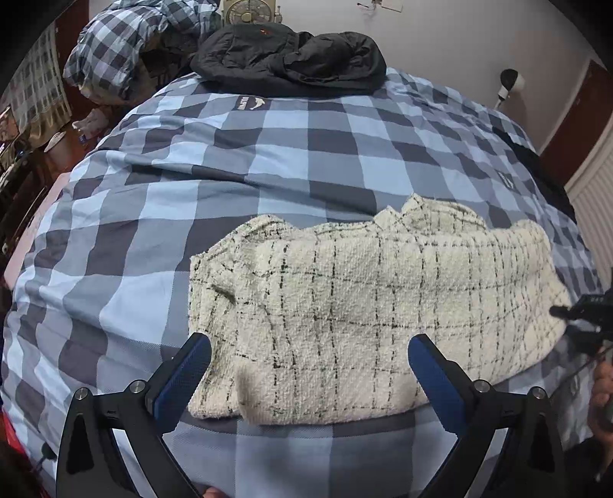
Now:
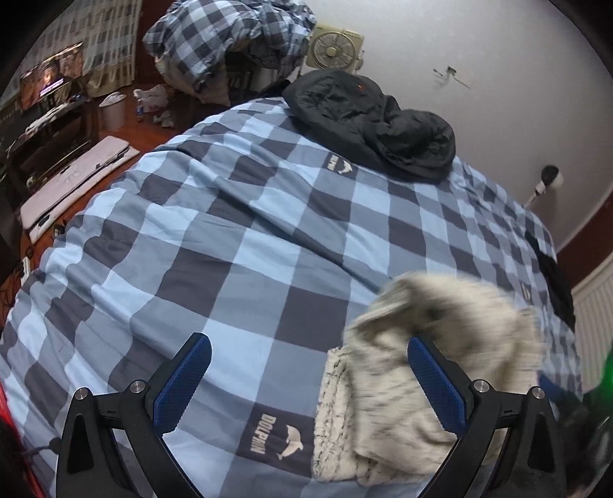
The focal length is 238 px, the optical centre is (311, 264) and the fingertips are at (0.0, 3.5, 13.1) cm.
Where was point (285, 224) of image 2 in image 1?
[183, 165]
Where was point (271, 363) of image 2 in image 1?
[174, 298]
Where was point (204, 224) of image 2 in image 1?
[115, 196]
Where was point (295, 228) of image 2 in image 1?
[192, 165]
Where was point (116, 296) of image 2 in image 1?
[55, 288]
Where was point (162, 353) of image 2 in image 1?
[89, 322]
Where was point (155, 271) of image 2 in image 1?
[83, 255]
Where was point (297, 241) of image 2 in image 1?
[198, 177]
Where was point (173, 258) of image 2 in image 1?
[95, 237]
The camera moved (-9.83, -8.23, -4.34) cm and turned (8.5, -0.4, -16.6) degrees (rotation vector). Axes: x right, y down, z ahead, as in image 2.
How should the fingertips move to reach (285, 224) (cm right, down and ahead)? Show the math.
In image 1: (183, 165)
Lens distortion: too large to triangulate
Depth ~ 35.2 cm
Right of the camera ~ -3.9 cm
Down from the camera ~ -6.1 cm
Offset = (right, down, depth) - fingertips = (-3.9, -6.1, 35.2) - (0.0, 3.5, 13.1) = (-3.9, -9.6, 22.1) cm
Would closing now pinch that exact spot? no
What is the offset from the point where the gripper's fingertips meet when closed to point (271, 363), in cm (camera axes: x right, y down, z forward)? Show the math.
In image 1: (174, 298)
Lens distortion: too large to triangulate
Depth ~ 24.5 cm
Right of the camera ~ -4.4 cm
Down from the camera ~ 10.9 cm
Offset = (right, down, depth) - fingertips = (-4.4, 10.9, 24.5) - (0.0, 3.5, 13.1) = (-4.4, 7.4, 11.4) cm
Would closing now pinch that exact spot? no
